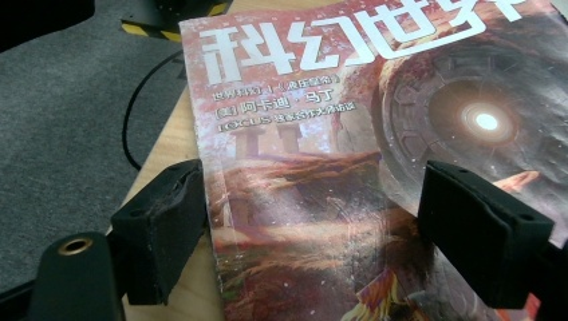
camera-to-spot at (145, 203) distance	6.7 centimeters
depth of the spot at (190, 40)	14.6 centimeters
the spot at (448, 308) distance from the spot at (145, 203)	8.6 centimeters
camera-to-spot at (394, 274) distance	8.7 centimeters
